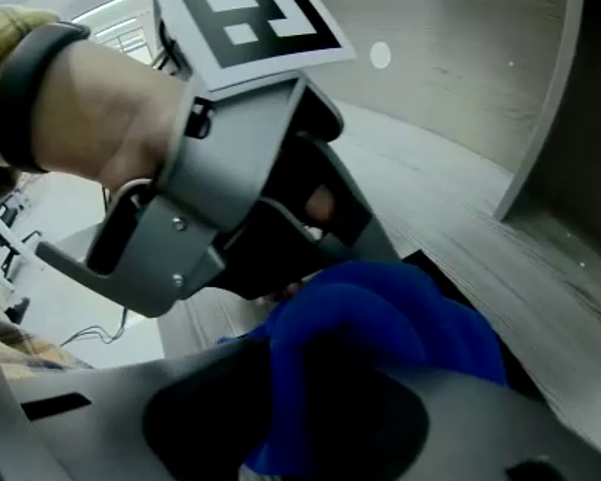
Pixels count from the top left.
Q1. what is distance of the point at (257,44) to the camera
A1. 66 mm.

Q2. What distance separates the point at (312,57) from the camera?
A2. 76 mm.

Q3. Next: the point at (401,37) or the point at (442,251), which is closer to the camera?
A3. The point at (442,251).

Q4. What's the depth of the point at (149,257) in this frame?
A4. 90 mm.

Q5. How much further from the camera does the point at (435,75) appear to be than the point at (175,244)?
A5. 169 mm.

